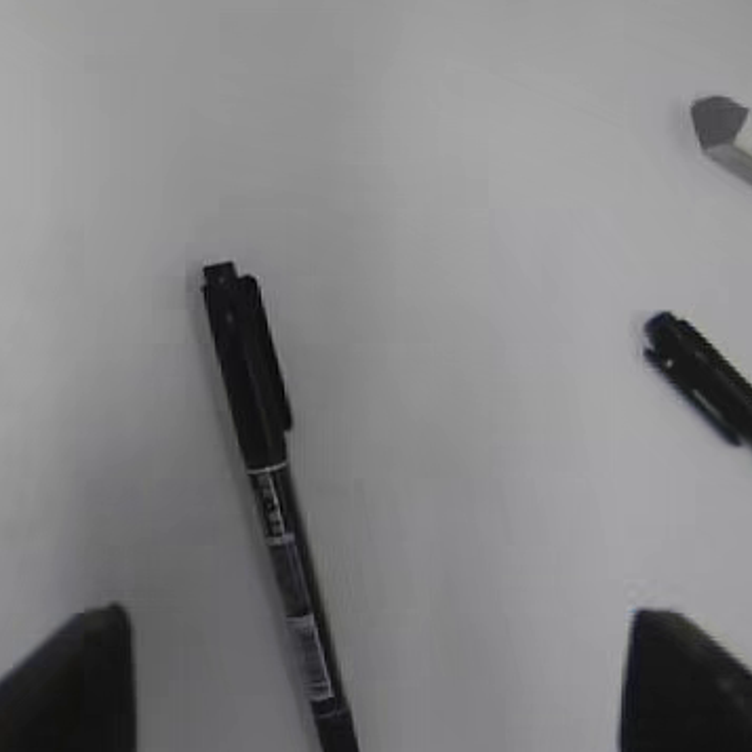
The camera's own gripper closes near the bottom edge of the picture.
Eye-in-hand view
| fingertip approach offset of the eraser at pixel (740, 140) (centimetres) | 17 |
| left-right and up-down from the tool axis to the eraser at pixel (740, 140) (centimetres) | right by 9, up by 4 |
